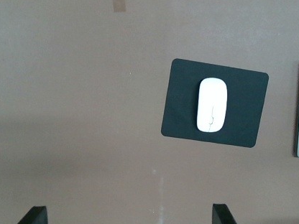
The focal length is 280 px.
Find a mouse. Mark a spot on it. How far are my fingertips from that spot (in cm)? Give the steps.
Where the fingertips would meet: pixel (131, 210), depth ≈ 16.4 cm
Mouse: pixel (212, 105), depth ≈ 57.1 cm
Forward = object depth - fingertip depth = 57.1 - 16.4 = 40.7 cm
Right of the fingertips ≈ 14.0 cm
Down from the fingertips ≈ -6.1 cm
Straight-line distance = √(forward² + right² + down²) = √(40.7² + 14.0² + (-6.1)²) = 43.5 cm
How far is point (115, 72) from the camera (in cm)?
56.2
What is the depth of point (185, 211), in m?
0.610
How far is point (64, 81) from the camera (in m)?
0.559
